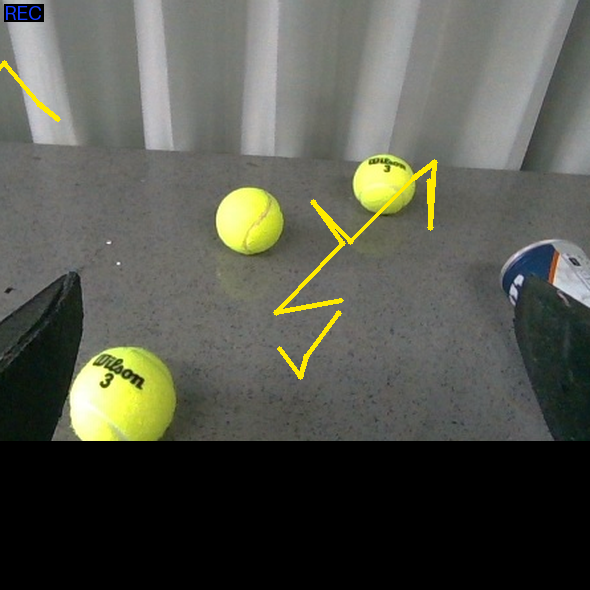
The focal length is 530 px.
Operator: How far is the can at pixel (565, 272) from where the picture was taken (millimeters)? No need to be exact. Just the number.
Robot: 385
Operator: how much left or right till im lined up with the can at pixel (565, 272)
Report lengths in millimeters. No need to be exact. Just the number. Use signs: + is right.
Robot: 226
